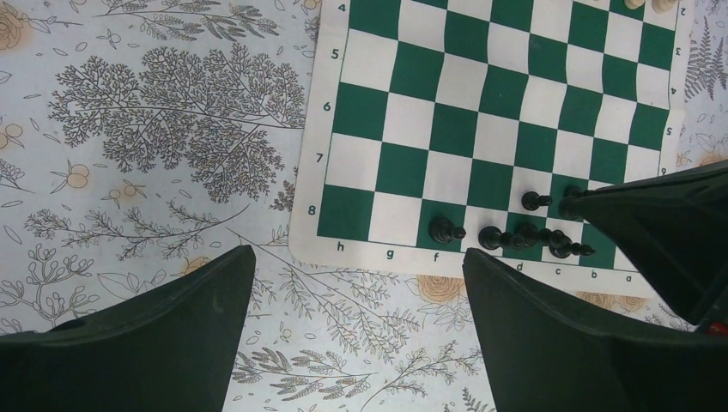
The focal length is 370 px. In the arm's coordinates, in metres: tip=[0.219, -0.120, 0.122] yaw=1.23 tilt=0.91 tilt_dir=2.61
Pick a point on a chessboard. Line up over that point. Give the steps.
Chessboard: at (486, 100)
Where the gripper would land: (324, 238)
Gap right in the image ≈ 0.127 m
Gap up in the image ≈ 0.106 m
Image right, in the arm's axes = (cos(yaw), sin(yaw)) = (cos(1.23), sin(1.23)) = (0.334, 0.942)
Image up, in the arm's axes = (-sin(yaw), cos(yaw)) = (-0.942, 0.334)
Move = gap right × image right + gap up × image up = 0.127 × (0.334, 0.942) + 0.106 × (-0.942, 0.334) = (-0.057, 0.155) m
New position = tip + move = (0.219, -0.120) + (-0.057, 0.155) = (0.162, 0.035) m
Length of the move = √((-0.057)² + 0.155²) = 0.165 m
Lined up already (within 0.02 m)? 0.165 ≥ 0.02, so no
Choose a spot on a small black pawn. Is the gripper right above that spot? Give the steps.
Small black pawn: at (534, 201)
Where the gripper would land: (324, 238)
Gap right in the image ≈ 0.165 m
Gap up in the image ≈ 0.027 m
Image right, in the arm's axes = (cos(yaw), sin(yaw)) = (cos(1.23), sin(1.23)) = (0.334, 0.942)
Image up, in the arm's axes = (-sin(yaw), cos(yaw)) = (-0.942, 0.334)
Move = gap right × image right + gap up × image up = 0.165 × (0.334, 0.942) + 0.027 × (-0.942, 0.334) = (0.030, 0.164) m
New position = tip + move = (0.219, -0.120) + (0.030, 0.164) = (0.249, 0.044) m
Length of the move = √(0.030² + 0.164²) = 0.167 m
Lined up (within 0.02 m)? 0.167 ≥ 0.02, so no
